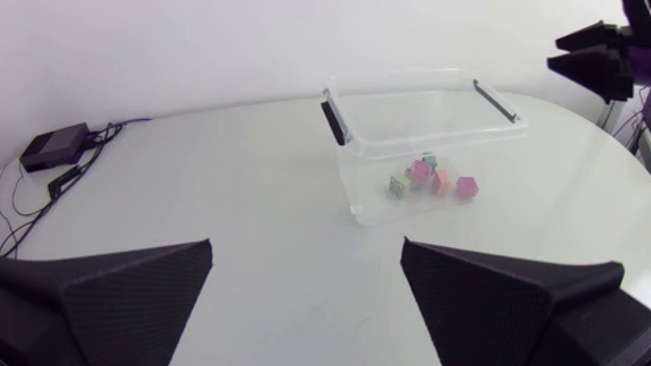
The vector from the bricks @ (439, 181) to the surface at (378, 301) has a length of 19.3 cm.
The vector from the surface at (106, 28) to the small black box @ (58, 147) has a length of 33.3 cm.
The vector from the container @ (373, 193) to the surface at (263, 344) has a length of 24.8 cm.
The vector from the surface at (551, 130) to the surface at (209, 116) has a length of 93.9 cm.
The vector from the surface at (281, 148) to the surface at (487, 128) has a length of 39.6 cm.
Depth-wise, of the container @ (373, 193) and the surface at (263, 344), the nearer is the surface at (263, 344).
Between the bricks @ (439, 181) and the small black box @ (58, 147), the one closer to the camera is the bricks.
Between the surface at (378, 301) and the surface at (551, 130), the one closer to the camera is the surface at (378, 301).
